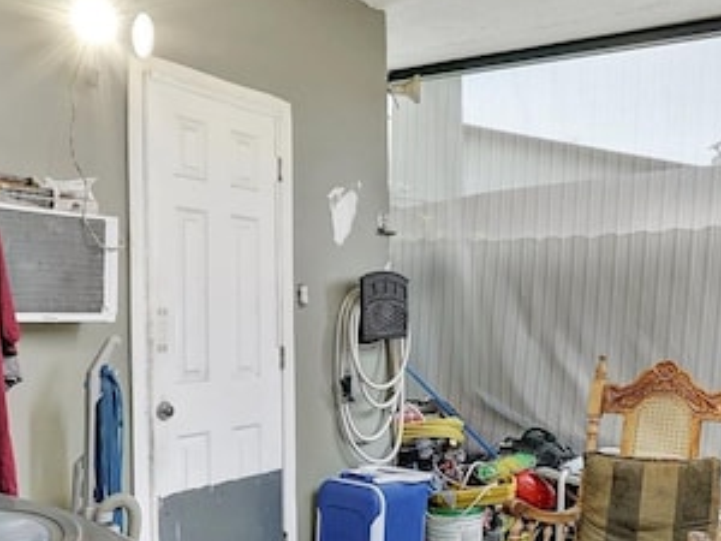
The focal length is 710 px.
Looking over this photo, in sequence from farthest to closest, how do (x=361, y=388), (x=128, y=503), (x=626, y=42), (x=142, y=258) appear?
(x=626, y=42)
(x=361, y=388)
(x=142, y=258)
(x=128, y=503)

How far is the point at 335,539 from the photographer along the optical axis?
124 inches

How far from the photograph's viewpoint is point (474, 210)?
4869 mm

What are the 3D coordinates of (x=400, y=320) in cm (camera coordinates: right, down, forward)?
(21, 27, 368)

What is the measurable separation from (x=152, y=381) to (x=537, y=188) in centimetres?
291

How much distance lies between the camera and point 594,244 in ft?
14.1

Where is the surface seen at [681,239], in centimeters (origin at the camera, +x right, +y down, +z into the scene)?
(184, -17, 401)

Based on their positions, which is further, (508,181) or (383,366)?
(508,181)

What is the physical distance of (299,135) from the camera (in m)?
3.35

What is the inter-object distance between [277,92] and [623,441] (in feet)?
6.89

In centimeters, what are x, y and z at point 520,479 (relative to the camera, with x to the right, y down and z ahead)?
(88, 115, 377)

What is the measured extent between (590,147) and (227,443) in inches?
113

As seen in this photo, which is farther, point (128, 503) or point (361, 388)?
point (361, 388)

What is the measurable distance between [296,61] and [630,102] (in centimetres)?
213

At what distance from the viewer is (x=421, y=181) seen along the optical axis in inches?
202

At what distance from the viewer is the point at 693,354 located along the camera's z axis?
12.8ft

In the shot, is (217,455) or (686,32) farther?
(686,32)

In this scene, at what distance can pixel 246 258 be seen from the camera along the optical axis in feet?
9.91

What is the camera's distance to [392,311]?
3656 millimetres

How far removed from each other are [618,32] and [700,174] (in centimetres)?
101

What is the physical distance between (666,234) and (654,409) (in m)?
1.66

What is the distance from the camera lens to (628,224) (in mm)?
4198

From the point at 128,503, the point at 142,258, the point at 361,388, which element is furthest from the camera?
the point at 361,388
